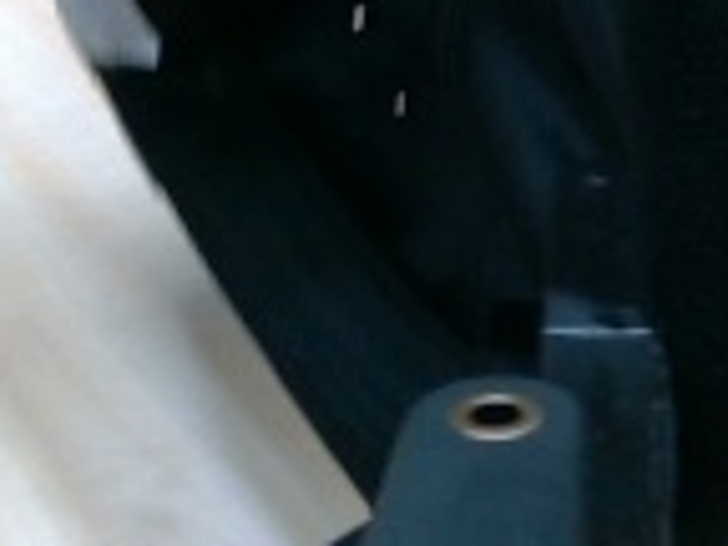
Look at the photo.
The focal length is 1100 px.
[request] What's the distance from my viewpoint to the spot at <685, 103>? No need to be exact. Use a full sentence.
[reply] Along the camera's viewing axis, the spot at <685, 103> is 7 centimeters out.
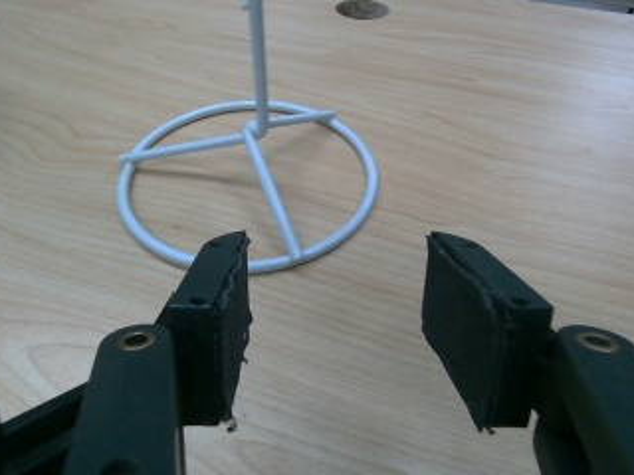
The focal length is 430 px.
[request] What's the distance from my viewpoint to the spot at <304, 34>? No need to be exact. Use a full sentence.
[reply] Along the camera's viewing axis, the spot at <304, 34> is 35 centimeters out.
